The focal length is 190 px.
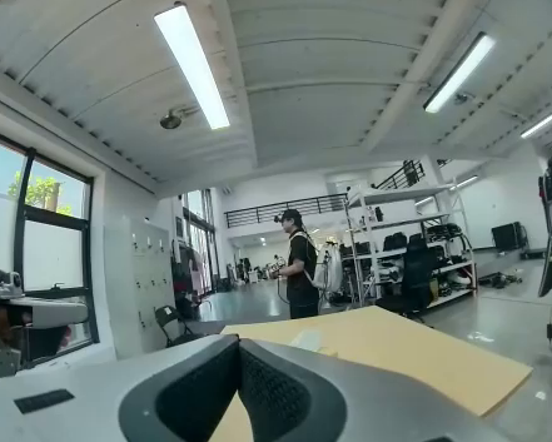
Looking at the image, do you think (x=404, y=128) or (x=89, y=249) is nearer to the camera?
(x=89, y=249)

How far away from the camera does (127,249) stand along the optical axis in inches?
62.67

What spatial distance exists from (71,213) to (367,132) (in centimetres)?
418.1

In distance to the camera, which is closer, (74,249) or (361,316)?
(361,316)

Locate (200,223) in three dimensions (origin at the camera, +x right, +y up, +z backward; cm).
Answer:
(-176.7, -3.5, -424.0)

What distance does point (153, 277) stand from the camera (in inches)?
74.30

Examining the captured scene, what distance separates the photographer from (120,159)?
2018 mm

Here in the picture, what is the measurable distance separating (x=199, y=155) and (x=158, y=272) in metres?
1.752

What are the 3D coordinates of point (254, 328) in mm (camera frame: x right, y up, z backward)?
(-113, -637, -1007)

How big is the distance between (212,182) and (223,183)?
194 millimetres

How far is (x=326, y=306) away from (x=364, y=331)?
86.65 inches

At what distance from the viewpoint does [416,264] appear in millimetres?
1965

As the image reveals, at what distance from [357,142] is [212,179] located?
8.036ft

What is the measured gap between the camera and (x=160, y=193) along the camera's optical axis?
2.920m

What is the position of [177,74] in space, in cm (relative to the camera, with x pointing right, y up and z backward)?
(-79.2, 130.3, -130.9)

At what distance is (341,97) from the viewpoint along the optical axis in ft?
6.635

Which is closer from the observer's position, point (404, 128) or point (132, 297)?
point (132, 297)

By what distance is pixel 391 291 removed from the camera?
88.51 inches

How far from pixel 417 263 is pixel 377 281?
1.741 feet

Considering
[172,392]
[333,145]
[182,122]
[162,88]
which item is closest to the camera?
[172,392]

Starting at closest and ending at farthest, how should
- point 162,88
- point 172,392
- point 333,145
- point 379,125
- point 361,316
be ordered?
point 172,392 < point 361,316 < point 162,88 < point 379,125 < point 333,145

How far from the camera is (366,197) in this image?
8.287 feet

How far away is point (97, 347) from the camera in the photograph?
47.50 inches
